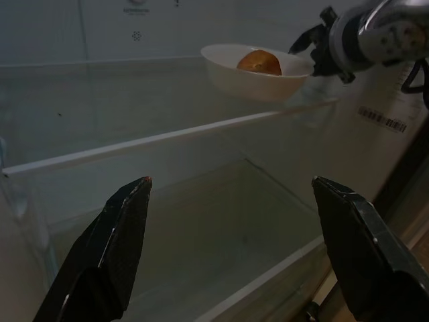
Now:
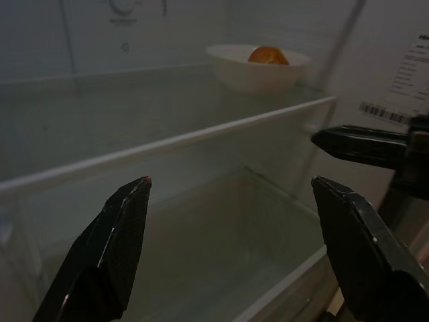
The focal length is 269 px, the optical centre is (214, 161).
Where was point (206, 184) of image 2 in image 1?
[206, 173]
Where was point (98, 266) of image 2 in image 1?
on the gripper
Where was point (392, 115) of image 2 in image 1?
[388, 120]
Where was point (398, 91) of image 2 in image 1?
[396, 98]
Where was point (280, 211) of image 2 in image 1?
[276, 204]
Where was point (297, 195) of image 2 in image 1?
[293, 190]
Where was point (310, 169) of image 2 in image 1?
[307, 166]
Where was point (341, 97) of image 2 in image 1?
[342, 99]
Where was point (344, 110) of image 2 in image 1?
[343, 112]
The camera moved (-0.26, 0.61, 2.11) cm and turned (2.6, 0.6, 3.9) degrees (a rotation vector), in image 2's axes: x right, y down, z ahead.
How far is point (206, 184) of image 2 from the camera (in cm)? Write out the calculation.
Match in image 1: (206, 173)
Lens distortion: small
Corrected for the turn = (206, 173) rotated by (-2.6, -0.6, -3.9) degrees = (204, 186)
Parallax in x = 204 − 206 = -2 px, too small to triangulate
Depth by eye ≈ 57.2 cm
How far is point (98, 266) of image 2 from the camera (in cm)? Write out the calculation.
Match in image 1: it moves with the camera, so can't triangulate
Depth by eye ≈ 6.4 cm
